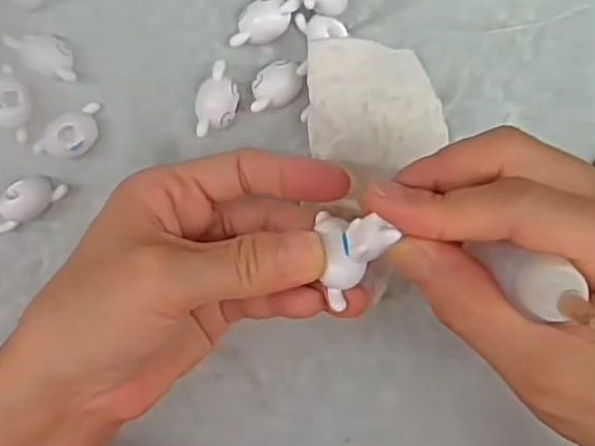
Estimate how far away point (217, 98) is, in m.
0.290
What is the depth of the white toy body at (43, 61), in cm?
28.9
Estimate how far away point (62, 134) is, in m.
0.285
